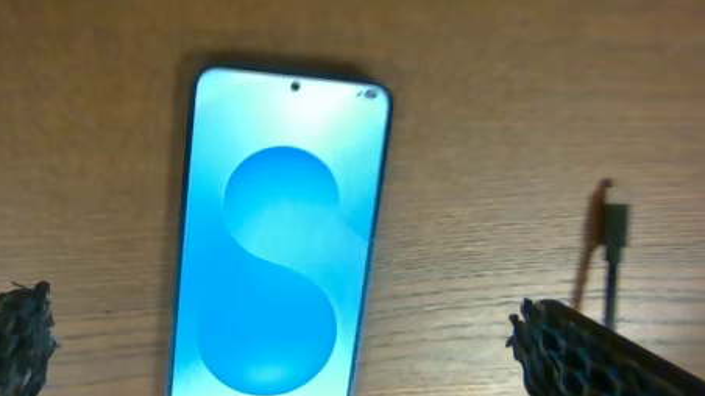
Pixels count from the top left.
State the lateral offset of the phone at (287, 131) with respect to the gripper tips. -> Left by 2 mm
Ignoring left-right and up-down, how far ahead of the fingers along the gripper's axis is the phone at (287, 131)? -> 103 mm
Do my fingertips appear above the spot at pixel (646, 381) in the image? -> Yes
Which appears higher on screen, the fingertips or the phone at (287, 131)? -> The phone at (287, 131)
